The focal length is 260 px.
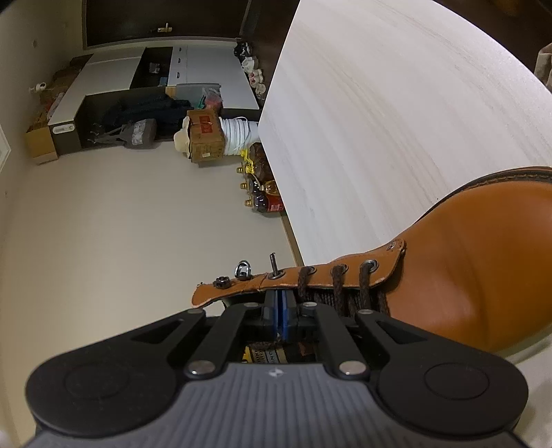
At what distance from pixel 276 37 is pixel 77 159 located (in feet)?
6.581

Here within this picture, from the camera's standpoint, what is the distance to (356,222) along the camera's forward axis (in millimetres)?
344

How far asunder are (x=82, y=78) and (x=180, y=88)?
1.142m

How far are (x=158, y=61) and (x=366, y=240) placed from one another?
313.7 centimetres

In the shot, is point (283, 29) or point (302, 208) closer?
point (302, 208)

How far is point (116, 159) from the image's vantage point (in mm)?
1795

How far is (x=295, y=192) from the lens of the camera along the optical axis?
1.641ft

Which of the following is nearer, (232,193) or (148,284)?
(148,284)

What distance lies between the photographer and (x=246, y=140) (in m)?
1.958

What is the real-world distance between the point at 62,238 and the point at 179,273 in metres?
0.961

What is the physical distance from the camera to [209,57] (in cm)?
219.2

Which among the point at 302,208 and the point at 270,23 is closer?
the point at 302,208

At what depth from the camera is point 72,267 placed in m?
1.350

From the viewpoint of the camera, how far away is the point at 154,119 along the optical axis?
1.903m

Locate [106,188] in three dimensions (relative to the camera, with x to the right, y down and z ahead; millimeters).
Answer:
(-1332, -374, 1666)

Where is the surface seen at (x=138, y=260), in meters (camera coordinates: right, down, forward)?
(-0.926, 0.158, 1.537)

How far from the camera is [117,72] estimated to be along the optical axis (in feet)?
5.946

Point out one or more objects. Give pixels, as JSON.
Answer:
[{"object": "white table", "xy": [396, 104]}, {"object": "dark lace", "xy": [275, 263]}]
